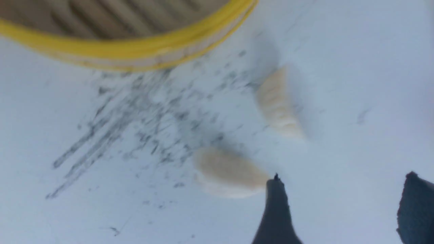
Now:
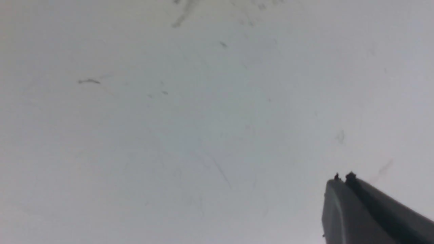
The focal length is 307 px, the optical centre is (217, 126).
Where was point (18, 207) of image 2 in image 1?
out of view
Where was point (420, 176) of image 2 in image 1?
out of view
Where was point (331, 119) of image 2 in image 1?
out of view
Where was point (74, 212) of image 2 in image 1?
out of view
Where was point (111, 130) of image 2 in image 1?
out of view
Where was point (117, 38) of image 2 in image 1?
out of view
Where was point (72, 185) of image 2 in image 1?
out of view
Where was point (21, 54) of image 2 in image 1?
out of view
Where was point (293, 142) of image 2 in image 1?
out of view
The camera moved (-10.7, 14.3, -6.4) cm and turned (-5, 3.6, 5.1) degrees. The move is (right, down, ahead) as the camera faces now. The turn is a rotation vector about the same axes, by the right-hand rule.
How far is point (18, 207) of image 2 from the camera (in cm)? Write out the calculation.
Match in image 1: out of view, so can't triangulate
Depth: about 27.1 cm
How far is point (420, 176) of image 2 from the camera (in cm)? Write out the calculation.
Match in image 1: out of view, so can't triangulate
Depth: about 35.4 cm
